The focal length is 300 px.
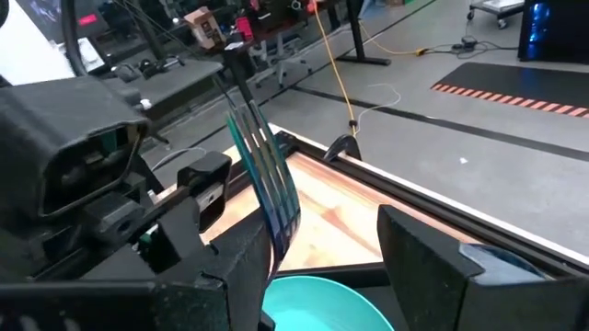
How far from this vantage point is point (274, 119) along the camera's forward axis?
8.910 ft

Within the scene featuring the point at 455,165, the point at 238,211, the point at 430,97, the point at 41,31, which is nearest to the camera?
the point at 238,211

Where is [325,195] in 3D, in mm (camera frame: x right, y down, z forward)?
(45, 52, 521)

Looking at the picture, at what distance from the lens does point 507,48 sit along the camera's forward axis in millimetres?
2504

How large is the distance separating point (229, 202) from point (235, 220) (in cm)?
5.6

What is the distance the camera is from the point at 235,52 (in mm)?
2122

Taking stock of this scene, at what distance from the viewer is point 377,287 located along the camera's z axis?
0.361 meters

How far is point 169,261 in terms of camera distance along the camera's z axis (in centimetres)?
15.2

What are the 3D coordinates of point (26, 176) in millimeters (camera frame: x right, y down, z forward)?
(-100, 4, 107)

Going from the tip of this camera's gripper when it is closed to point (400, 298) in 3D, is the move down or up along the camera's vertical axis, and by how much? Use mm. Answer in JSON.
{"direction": "down", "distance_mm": 20}

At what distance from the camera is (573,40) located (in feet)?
6.799

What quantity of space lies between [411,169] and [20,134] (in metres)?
1.800

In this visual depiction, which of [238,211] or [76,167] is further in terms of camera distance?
[238,211]

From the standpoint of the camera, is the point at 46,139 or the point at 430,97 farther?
the point at 430,97

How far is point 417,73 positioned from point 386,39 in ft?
3.667

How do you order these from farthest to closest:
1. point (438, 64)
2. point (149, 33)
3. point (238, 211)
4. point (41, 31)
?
point (438, 64), point (149, 33), point (41, 31), point (238, 211)

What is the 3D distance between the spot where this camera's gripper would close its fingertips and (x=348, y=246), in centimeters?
33.4

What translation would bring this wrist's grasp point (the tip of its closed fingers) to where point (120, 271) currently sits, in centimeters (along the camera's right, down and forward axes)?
(-9.2, 2.9, 2.4)

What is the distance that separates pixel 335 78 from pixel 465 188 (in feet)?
6.251

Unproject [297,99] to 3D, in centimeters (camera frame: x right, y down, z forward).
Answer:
(-1.7, -64.5, 291.2)

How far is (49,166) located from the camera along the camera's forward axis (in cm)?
10.4

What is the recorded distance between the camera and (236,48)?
2.088 metres

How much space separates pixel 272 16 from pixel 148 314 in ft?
7.450

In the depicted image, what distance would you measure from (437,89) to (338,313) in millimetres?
2363

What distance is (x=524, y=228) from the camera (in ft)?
4.149

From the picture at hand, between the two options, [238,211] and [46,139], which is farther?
[238,211]

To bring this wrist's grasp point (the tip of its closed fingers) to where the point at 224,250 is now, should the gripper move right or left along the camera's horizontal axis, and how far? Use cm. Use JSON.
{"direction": "left", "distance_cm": 2.8}
